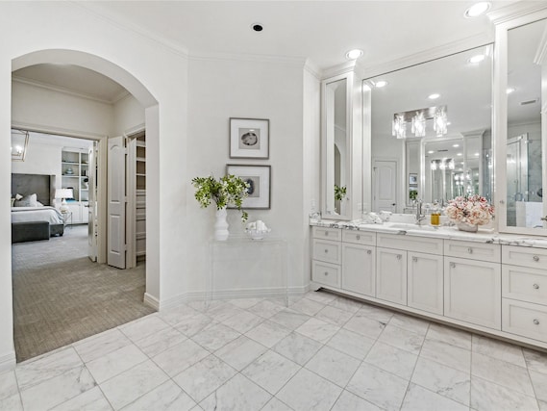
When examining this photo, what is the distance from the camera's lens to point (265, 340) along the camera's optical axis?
7.08ft

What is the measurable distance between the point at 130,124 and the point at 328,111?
10.1 ft

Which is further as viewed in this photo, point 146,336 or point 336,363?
point 146,336

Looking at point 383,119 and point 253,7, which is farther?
point 383,119

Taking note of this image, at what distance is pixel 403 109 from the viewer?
307 cm

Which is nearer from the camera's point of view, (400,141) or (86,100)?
(400,141)

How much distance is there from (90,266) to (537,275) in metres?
5.65

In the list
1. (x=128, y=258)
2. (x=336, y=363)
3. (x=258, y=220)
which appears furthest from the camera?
(x=128, y=258)

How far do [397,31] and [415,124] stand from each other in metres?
1.02

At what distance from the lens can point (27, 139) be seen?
17.4 feet

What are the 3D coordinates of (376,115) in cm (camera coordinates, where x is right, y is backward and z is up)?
(131, -323, 113)

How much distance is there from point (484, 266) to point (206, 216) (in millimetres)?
2693

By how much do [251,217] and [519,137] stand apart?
262 centimetres

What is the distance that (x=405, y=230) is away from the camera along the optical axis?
248cm

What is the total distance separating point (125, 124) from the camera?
170 inches

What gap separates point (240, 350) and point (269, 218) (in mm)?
1428

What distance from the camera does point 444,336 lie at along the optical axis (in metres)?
2.14

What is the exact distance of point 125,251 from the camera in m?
4.28

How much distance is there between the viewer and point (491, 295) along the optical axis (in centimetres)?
202

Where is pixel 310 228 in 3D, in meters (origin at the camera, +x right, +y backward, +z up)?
(0.46, -3.19, -0.29)

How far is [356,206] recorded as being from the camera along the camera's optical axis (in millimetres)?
3175

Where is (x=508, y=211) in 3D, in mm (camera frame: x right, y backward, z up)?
(2035, -2148, -50)

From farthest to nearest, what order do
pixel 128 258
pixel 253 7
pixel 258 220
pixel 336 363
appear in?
1. pixel 128 258
2. pixel 258 220
3. pixel 253 7
4. pixel 336 363
